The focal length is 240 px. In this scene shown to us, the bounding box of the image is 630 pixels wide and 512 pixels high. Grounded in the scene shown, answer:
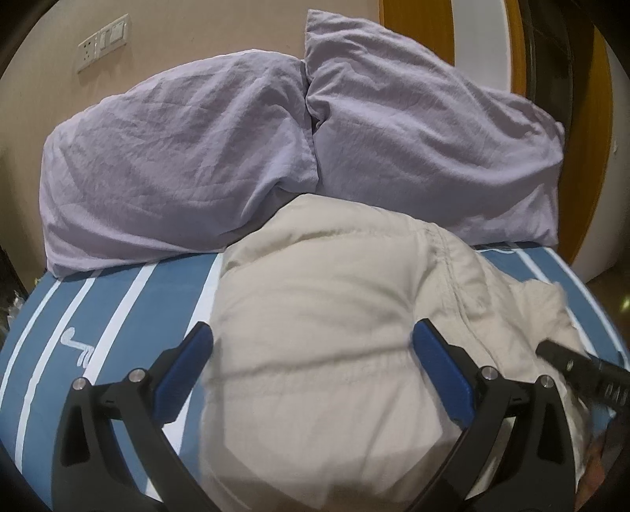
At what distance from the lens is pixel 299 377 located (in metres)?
0.10

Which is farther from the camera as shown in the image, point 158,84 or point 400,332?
point 158,84

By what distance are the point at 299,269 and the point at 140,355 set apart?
223 mm

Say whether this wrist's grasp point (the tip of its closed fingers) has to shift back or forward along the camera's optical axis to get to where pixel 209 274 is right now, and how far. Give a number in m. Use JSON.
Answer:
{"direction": "forward", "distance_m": 0.181}

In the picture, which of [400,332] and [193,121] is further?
[193,121]

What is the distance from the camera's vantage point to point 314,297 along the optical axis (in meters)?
0.11

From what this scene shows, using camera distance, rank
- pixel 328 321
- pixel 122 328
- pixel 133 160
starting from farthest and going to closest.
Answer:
pixel 133 160, pixel 122 328, pixel 328 321

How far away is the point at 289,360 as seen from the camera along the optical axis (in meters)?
0.10

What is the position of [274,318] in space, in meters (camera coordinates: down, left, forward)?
(0.029, 0.018, 0.110)

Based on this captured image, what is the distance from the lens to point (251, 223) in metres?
0.35

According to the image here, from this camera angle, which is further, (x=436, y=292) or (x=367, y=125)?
(x=367, y=125)

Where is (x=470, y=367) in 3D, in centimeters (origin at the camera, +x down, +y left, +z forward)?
(4.1, -5.8, 6.9)

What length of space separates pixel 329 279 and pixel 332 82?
309mm

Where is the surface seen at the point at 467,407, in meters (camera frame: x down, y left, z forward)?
(0.049, -0.050, 0.056)

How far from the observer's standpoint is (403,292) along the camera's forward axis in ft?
0.41

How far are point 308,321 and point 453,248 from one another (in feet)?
0.37

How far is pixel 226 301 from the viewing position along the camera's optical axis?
130 millimetres

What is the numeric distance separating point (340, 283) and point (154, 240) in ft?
1.08

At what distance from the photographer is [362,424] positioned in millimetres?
82

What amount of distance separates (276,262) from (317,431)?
8.9cm

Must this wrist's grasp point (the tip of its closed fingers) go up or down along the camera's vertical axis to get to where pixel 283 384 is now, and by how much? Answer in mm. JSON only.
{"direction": "down", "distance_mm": 20}

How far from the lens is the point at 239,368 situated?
0.10 meters

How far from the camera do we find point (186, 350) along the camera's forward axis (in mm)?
82

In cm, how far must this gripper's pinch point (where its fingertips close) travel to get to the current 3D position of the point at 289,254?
3.9

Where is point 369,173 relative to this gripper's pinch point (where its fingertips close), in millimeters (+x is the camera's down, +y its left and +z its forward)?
(-146, -74, 173)

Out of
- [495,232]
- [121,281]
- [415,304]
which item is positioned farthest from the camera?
[495,232]

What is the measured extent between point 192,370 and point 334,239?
0.333ft
